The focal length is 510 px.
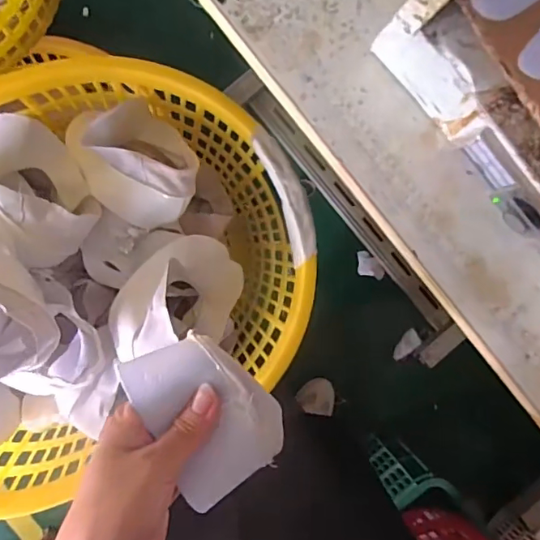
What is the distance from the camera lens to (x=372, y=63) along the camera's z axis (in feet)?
1.59

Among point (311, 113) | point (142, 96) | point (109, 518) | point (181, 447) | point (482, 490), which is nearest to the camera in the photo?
point (109, 518)

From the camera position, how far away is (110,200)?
0.62 meters

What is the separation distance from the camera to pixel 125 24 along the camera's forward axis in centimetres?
118.5

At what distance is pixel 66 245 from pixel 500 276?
1.546ft

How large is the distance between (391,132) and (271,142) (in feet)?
0.54

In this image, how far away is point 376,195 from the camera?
497 millimetres

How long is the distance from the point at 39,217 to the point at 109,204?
0.266 ft

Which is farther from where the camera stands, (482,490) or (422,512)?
(482,490)

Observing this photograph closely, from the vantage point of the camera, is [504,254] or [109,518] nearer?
[109,518]

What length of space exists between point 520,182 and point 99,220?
1.459ft

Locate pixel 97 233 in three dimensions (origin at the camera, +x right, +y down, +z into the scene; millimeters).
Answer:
(-206, -44, 615)

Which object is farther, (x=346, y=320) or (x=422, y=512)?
(x=346, y=320)

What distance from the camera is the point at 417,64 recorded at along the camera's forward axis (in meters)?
0.45

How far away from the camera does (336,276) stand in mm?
1404

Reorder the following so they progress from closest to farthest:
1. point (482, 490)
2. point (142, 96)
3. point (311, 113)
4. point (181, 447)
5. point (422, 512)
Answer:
1. point (181, 447)
2. point (311, 113)
3. point (142, 96)
4. point (422, 512)
5. point (482, 490)

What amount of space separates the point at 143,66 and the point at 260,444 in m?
0.46

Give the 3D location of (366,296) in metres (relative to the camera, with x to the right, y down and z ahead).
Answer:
(0.263, 0.071, 1.394)

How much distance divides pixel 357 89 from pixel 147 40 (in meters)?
0.90

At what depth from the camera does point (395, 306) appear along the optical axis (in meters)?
1.37

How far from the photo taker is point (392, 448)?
113.9 centimetres

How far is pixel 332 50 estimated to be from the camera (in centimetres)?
48.1

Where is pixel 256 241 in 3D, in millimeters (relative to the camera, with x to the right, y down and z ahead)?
(-21, -46, 814)
